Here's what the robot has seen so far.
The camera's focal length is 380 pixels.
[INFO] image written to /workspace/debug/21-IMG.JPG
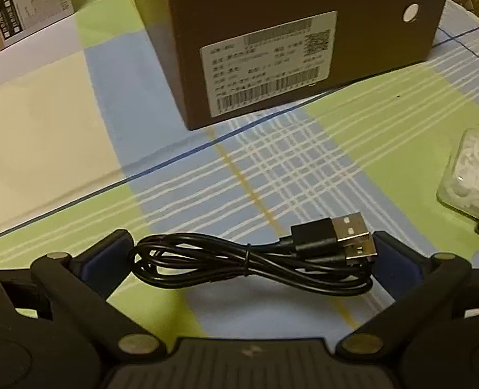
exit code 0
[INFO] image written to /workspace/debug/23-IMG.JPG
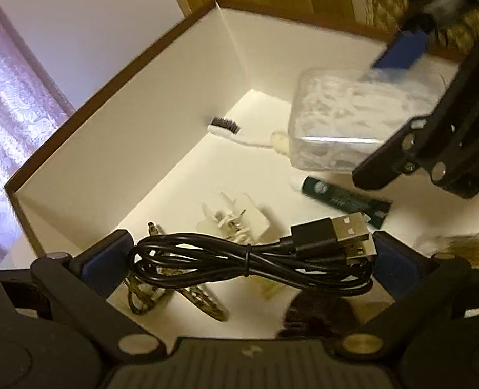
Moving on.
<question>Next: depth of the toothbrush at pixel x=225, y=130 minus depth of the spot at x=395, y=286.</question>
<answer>0.25 metres behind.</answer>
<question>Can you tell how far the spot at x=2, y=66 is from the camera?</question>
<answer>Close to 0.98 metres.</answer>
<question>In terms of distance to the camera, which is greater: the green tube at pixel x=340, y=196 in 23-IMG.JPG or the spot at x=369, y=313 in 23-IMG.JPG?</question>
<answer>The green tube at pixel x=340, y=196 in 23-IMG.JPG, I'd say.</answer>
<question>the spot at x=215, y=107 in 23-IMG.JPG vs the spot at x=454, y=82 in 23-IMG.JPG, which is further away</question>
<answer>The spot at x=215, y=107 in 23-IMG.JPG.</answer>
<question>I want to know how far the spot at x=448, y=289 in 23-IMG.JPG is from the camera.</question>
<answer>0.08 metres, roughly.</answer>
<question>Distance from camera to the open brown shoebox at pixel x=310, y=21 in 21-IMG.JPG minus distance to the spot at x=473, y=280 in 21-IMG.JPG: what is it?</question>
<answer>0.15 metres.</answer>
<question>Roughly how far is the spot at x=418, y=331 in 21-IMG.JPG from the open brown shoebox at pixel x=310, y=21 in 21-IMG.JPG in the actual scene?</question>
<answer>0.22 metres</answer>
